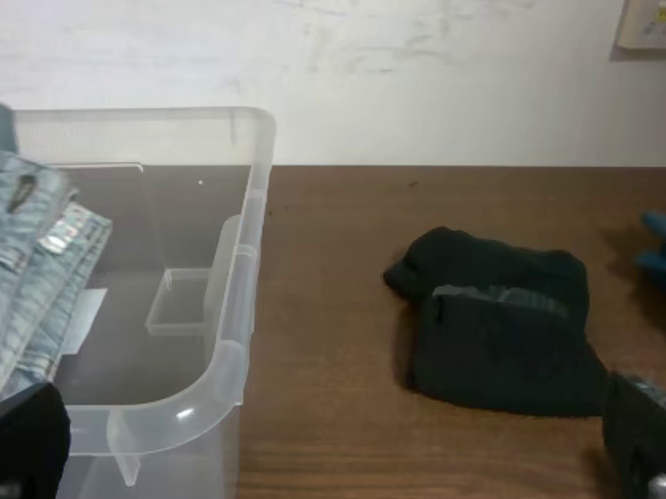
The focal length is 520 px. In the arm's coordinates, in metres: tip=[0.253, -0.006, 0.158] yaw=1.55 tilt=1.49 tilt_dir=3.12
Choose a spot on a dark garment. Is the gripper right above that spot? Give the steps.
Dark garment: pixel (452, 258)
Going straight down, the gripper lands: below the picture
Error right in the picture: about 0.105 m
Error up in the picture: about 0.262 m
Picture right, in the arm's axes = (cos(yaw), sin(yaw)) = (cos(1.55), sin(1.55)) = (0.021, 1.000)
Picture up, in the arm's axes = (-sin(yaw), cos(yaw)) = (-1.000, 0.021)
Move = error right * picture right + error up * picture up = 0.105 * (0.021, 1.000) + 0.262 * (-1.000, 0.021) = (-0.260, 0.111) m
Goal = tip + move = (0.253, -0.006) + (-0.260, 0.111) = (-0.007, 0.105) m
Length of the move = sqrt((-0.260)^2 + 0.111^2) = 0.283 m
Lined up (within 0.02 m)? 0.283 >= 0.02, so no
